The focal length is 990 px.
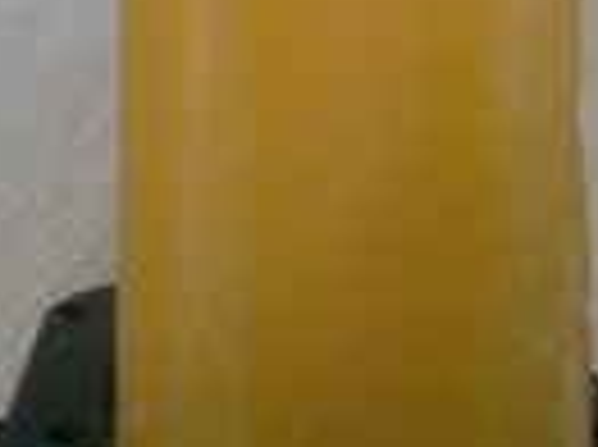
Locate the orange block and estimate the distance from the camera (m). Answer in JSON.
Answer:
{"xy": [349, 294], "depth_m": 0.065}

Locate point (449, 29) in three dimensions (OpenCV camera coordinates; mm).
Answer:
(10, -13, 68)

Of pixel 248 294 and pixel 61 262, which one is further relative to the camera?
pixel 61 262

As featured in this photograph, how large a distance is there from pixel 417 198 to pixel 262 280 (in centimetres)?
1.2

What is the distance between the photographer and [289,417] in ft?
0.21

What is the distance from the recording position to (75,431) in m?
0.08

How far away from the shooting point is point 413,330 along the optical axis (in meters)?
0.07

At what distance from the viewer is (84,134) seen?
0.16 m

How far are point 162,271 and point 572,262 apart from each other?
28 mm

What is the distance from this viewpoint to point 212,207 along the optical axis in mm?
66

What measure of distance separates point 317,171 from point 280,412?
1.6 centimetres

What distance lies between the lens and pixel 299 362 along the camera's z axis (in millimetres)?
65

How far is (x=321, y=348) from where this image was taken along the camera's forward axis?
0.213 feet

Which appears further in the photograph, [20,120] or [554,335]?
[20,120]

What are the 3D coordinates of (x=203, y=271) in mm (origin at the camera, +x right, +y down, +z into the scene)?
(-7, 3, 66)

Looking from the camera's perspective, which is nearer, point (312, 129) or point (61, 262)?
point (312, 129)

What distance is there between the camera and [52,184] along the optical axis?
15.5 cm
